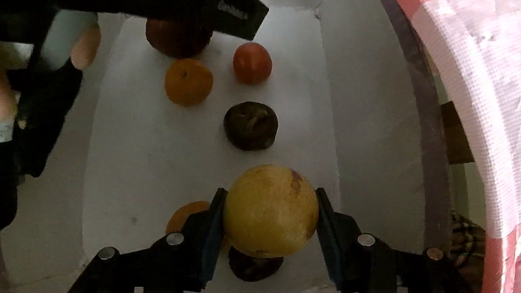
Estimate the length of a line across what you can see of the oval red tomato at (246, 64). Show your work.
Actual span ≈ 3.3 cm
Edges: (233, 69), (270, 57)
Span in pixels = sqrt((270 - 233)^2 + (69 - 57)^2) = 39 px
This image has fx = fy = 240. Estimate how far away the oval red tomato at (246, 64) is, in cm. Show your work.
Distance = focal length * actual span / span in pixels = 240 * 3.3 / 39 = 20.3 cm
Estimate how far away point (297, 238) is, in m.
0.091
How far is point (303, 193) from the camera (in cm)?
9.8
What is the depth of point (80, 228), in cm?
15.9
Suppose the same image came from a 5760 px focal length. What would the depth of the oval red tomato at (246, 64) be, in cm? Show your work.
Distance = focal length * actual span / span in pixels = 5760 * 3.3 / 39 = 487.4 cm
